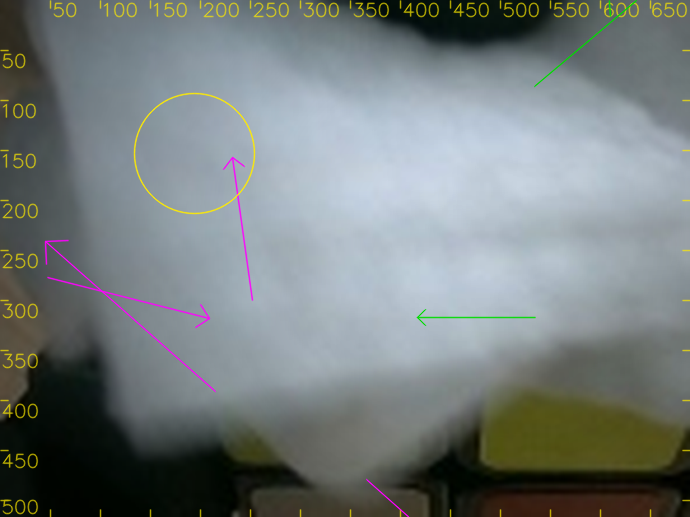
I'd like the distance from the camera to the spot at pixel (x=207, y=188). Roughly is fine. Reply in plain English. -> In this image, the depth of the spot at pixel (x=207, y=188) is roughly 51 mm.
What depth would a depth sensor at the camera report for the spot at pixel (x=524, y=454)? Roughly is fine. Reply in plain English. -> The spot at pixel (x=524, y=454) is at a depth of 91 mm.
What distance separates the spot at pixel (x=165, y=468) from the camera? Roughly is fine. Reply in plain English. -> The spot at pixel (x=165, y=468) is at a depth of 86 mm.
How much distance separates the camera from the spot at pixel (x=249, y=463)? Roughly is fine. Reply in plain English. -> The distance from the camera to the spot at pixel (x=249, y=463) is 97 mm.
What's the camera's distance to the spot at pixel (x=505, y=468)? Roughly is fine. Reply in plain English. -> In this image, the depth of the spot at pixel (x=505, y=468) is roughly 93 mm.
